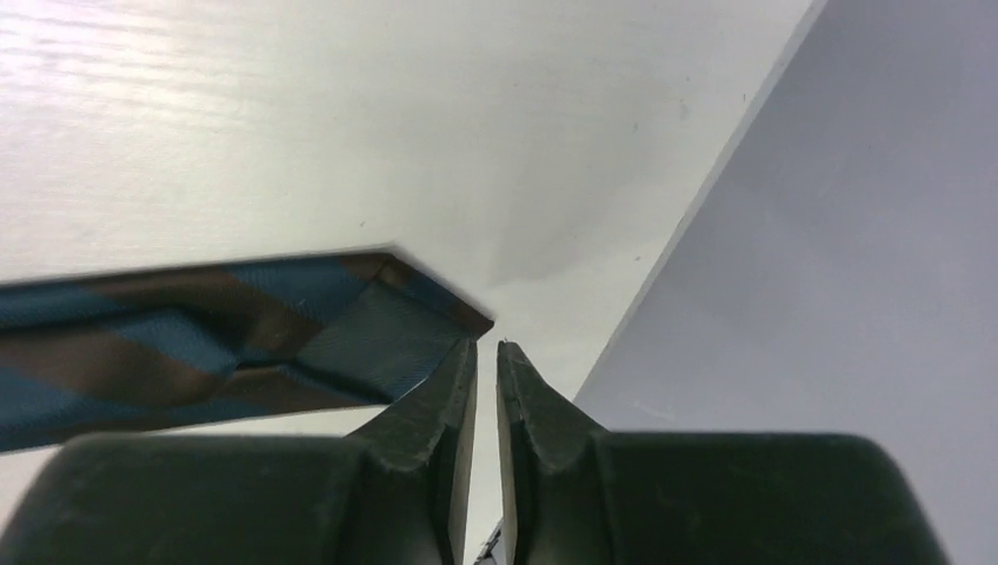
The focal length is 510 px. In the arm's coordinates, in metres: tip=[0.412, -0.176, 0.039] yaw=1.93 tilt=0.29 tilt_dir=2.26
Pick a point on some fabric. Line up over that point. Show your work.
Fabric: at (157, 350)
Spot straight below the gripper: (466, 291)
Gap right in the image ≈ -0.088 m
Gap up in the image ≈ 0.008 m (measured parallel to the ground, though from here the point appears below the landing spot)
Image right, in the arm's axes = (cos(yaw), sin(yaw)) = (cos(1.93), sin(1.93)) = (-0.352, 0.936)
Image up, in the arm's axes = (-sin(yaw), cos(yaw)) = (-0.936, -0.352)
Move = gap right × image right + gap up × image up = -0.088 × (-0.352, 0.936) + 0.008 × (-0.936, -0.352) = (0.023, -0.085) m
New position = tip + move = (0.412, -0.176) + (0.023, -0.085) = (0.435, -0.261) m
Distance to move = √(0.023² + (-0.085)²) = 0.088 m
Lined up already (within 0.02 m)? 0.088 ≥ 0.02, so no
